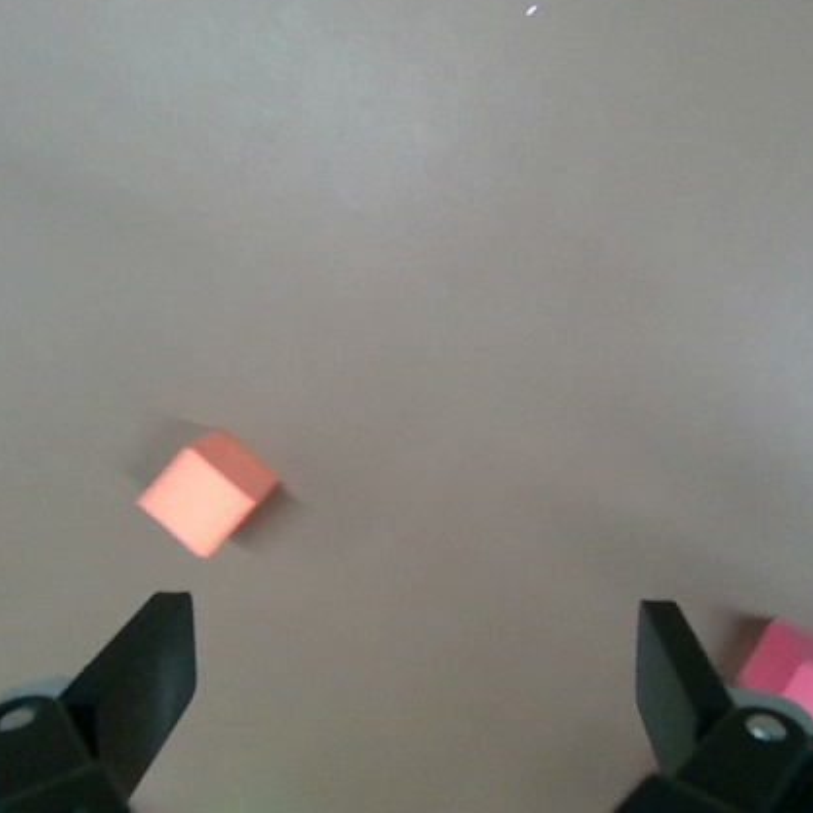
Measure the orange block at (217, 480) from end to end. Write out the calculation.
True span ≈ 7.8 cm
Edge pixels: (171, 531), (245, 450)
Span in the image = √((245 - 171)² + (531 - 450)²) = 110 px
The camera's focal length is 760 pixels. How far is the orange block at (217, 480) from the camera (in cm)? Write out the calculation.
Distance = focal length · true span / span in the image = 760 · 7.8 / 110 = 53.9 cm
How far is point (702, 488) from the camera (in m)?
0.579
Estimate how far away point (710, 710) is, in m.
0.114
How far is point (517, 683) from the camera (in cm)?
61.3
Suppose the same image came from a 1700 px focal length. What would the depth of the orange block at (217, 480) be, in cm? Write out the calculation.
Distance = focal length · true span / span in the image = 1700 · 7.8 / 110 = 120.5 cm
